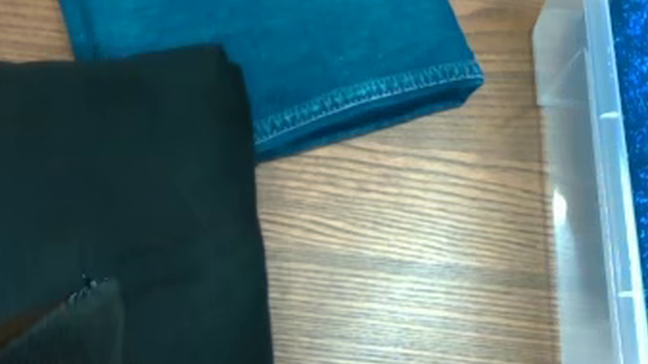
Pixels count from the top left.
Operator: Would taping a card over the left half of the image leave the black garment at (110, 188) mostly uncovered?
Robot: No.
Operator: If only the right half of the picture were kept, would the black garment at (110, 188) be cropped out?
Robot: Yes.
